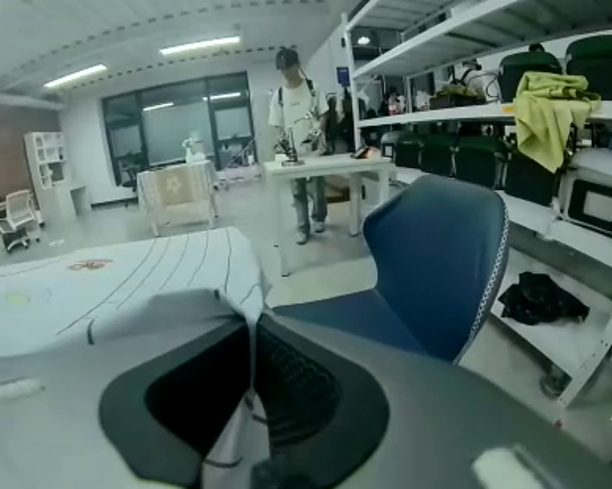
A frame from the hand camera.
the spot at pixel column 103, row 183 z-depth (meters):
3.3
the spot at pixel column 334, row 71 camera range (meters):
3.6
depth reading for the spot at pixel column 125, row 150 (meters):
3.3
